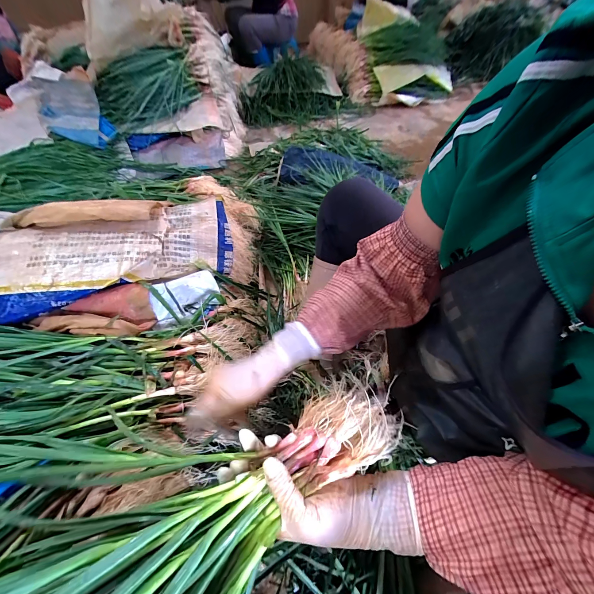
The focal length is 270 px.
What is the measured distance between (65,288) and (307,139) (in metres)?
1.121

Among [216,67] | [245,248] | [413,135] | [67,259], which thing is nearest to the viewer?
[67,259]

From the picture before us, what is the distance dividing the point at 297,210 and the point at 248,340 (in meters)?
0.455

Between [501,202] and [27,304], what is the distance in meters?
0.731

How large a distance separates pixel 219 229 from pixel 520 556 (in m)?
0.701

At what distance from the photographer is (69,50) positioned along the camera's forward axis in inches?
56.13

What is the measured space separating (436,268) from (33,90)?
223.6cm

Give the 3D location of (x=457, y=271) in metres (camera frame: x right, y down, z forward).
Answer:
(0.159, -0.025, 0.264)

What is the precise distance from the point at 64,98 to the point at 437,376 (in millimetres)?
1719

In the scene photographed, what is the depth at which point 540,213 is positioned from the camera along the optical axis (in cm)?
17.0

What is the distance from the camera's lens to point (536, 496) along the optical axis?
227mm

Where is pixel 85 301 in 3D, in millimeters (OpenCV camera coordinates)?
(-431, 9, 541)

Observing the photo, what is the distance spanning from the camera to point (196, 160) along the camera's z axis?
1354 millimetres

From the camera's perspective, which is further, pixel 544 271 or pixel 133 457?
pixel 133 457

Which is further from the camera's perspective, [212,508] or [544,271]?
[212,508]

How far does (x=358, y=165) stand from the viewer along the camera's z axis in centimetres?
116.4

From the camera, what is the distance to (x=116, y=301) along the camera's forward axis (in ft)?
1.780

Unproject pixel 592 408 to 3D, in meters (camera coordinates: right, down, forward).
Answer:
(0.185, 0.070, 0.166)

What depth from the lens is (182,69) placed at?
125.3 centimetres

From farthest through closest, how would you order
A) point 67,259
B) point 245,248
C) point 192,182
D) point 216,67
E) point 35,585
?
point 216,67 → point 192,182 → point 245,248 → point 67,259 → point 35,585

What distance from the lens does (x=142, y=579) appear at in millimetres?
219

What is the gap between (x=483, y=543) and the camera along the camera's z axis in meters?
0.230

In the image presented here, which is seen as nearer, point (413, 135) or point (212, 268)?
point (212, 268)
